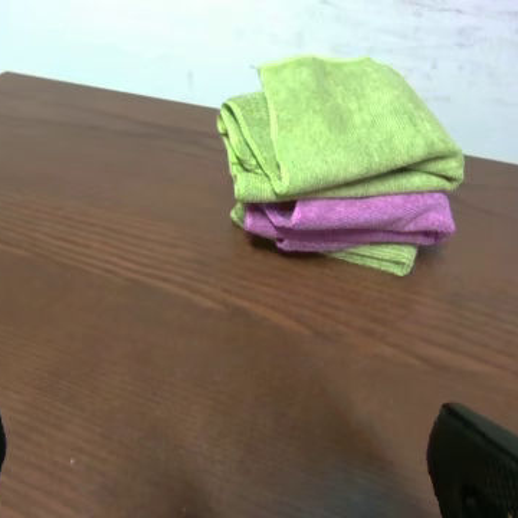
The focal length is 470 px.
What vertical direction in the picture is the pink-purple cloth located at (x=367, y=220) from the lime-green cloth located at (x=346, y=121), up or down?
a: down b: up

a

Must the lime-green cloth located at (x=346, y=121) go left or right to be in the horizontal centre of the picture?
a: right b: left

b

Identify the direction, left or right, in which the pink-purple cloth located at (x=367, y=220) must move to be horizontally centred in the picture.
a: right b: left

b

